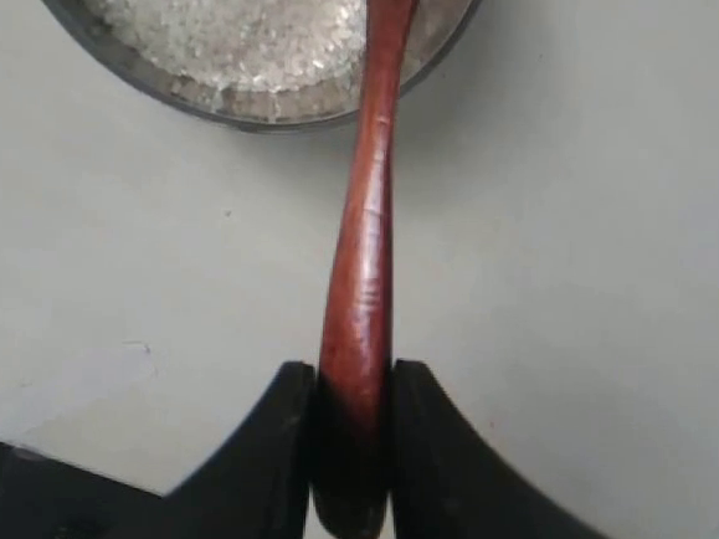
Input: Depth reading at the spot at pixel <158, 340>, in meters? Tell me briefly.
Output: About 0.252 metres.
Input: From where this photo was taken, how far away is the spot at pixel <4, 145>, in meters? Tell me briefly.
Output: Somewhere near 0.211 metres.
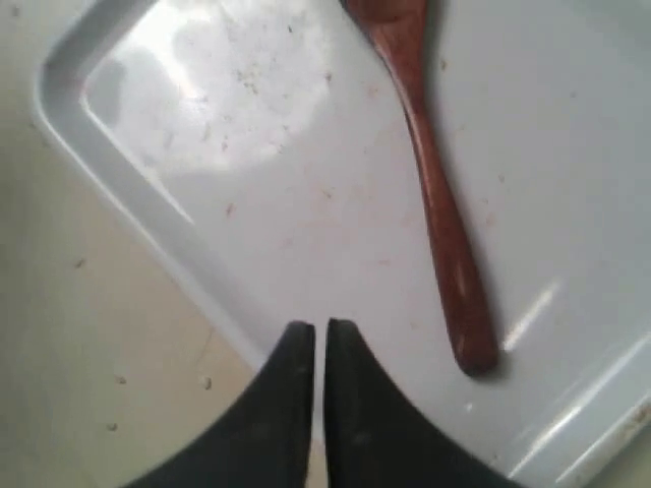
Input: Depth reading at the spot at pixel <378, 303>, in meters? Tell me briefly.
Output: About 0.190 metres.
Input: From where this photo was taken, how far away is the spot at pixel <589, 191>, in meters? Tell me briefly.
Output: Somewhere near 0.179 metres.
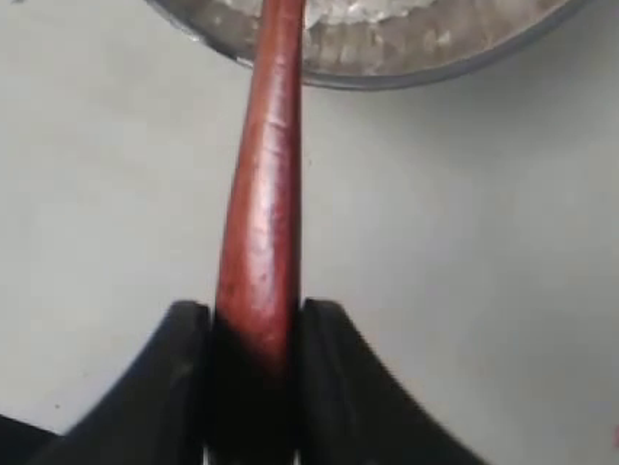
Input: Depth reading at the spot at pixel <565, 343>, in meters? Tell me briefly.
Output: About 0.284 metres.
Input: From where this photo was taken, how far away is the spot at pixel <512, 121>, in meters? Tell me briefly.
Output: Somewhere near 0.239 metres.
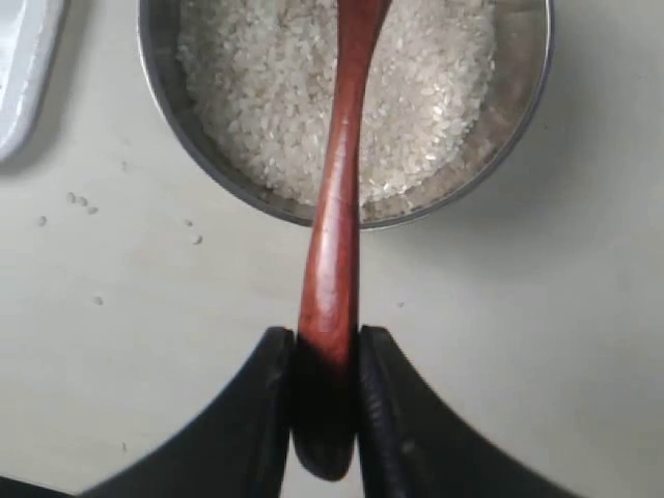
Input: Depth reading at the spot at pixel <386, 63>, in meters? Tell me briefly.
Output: About 0.200 metres.
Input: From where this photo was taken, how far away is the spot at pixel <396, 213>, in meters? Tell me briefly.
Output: Somewhere near 0.187 metres.
